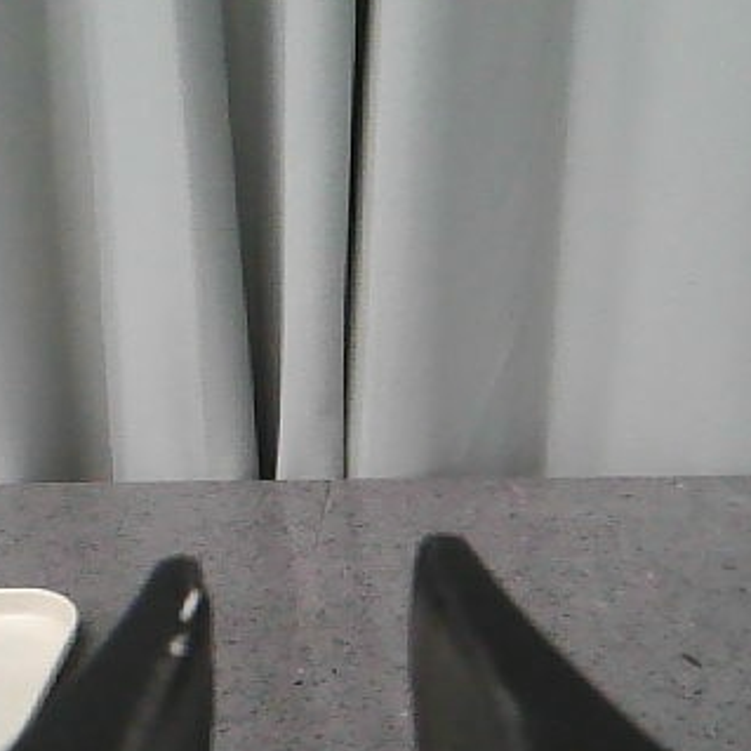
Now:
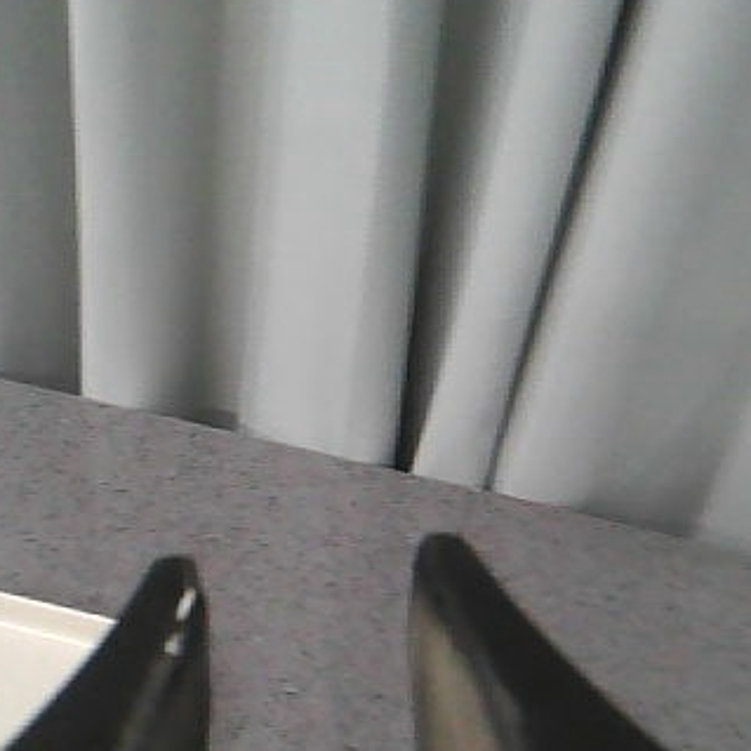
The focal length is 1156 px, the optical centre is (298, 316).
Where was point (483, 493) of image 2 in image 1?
[343, 482]
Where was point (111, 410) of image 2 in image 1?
out of view
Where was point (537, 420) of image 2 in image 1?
[368, 390]
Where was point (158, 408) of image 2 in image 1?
[34, 476]
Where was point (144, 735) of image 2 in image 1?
on the gripper
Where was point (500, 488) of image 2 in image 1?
[356, 473]
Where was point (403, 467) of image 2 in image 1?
[268, 476]
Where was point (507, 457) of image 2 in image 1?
[353, 440]
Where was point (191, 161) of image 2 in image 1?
[30, 228]
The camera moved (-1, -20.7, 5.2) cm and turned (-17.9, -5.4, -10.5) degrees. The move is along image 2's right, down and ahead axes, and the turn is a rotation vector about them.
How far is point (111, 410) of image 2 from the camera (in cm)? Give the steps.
In image 1: out of view, so can't triangulate
Depth by eye ≈ 66.6 cm
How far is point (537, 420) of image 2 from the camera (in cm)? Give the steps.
In image 1: (368, 390)
Lens distortion: small
Without the rotation = (368, 390) rotated by (17.9, 5.4, 10.5) degrees = (501, 46)
Disparity in y = 46 - 420 = -374 px
Pixels from centre = 46 - 316 = -270 px
Depth = (focal length · move down - pixels from centre · move ahead) / disparity = (1156 · (-20.7) - (-270) · 5.2) / (-374) = (-23929.2 - (-1404)) / (-374) = -22525.2 / (-374) = 60.2 cm
